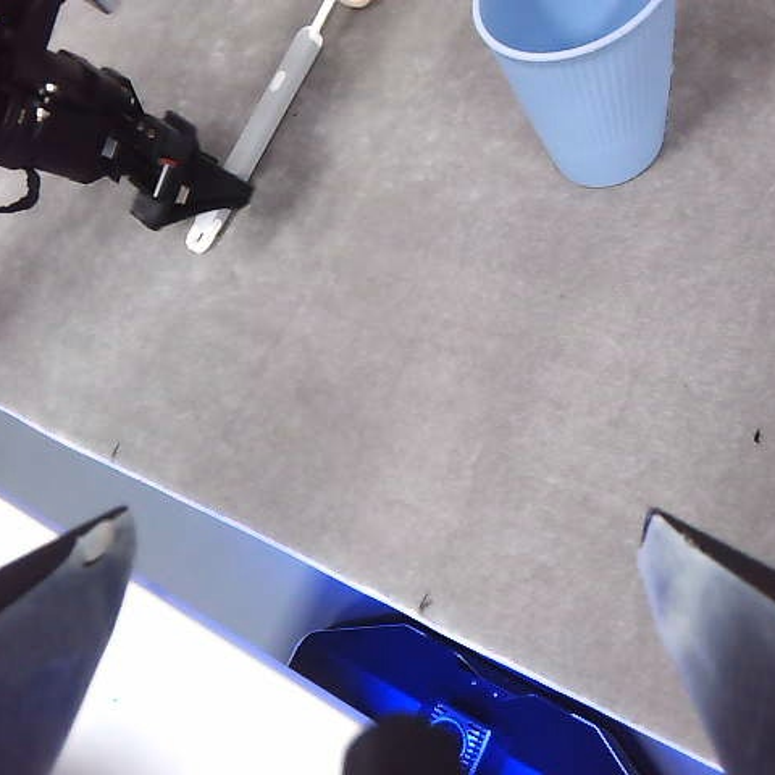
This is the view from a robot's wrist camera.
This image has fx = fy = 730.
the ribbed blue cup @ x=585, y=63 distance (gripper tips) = 22.4 cm
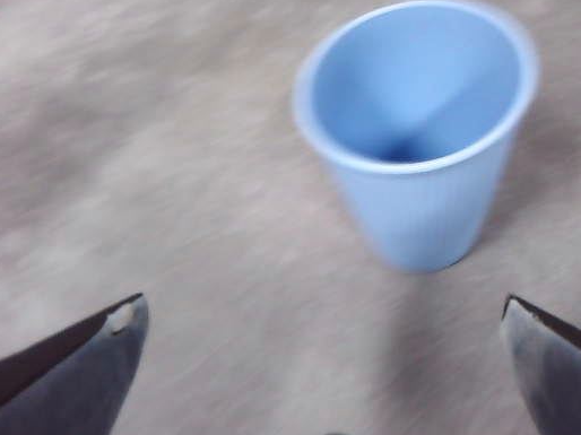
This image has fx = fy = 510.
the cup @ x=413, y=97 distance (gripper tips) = 13.1 cm
